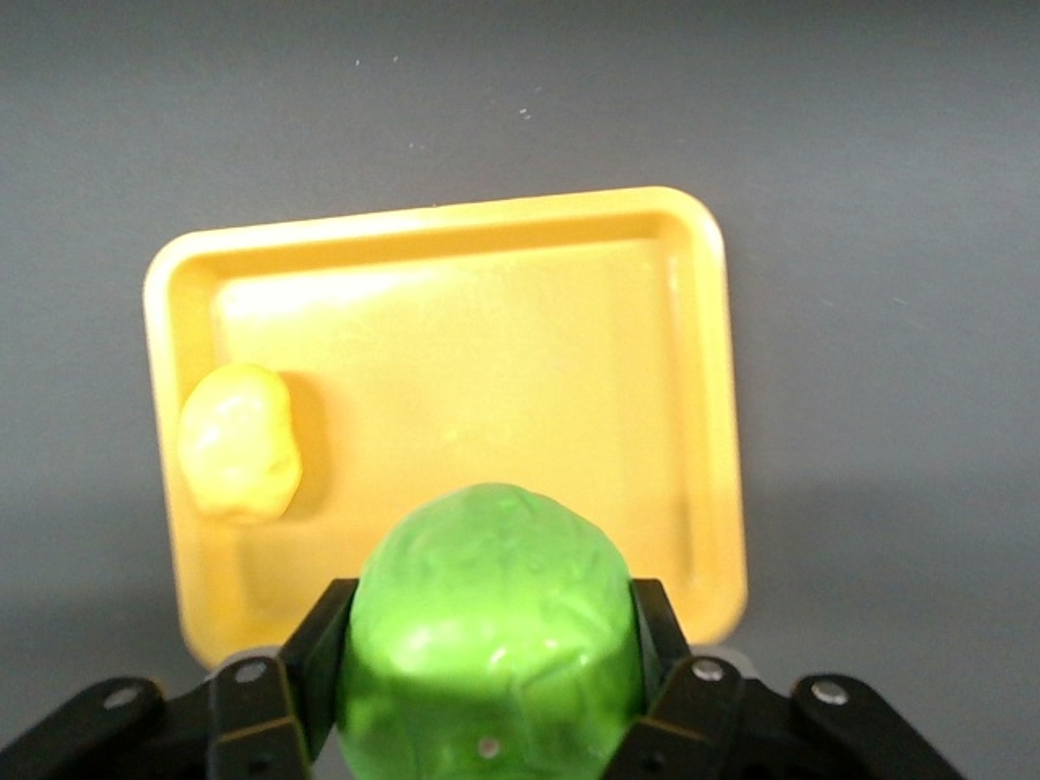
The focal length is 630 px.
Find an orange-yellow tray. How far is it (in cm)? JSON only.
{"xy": [532, 342], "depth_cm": 37.9}
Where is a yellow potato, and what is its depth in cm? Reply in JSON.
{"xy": [236, 446], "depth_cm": 34.2}
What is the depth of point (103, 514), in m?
0.394
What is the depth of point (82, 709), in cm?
10.3
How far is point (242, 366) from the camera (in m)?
0.355
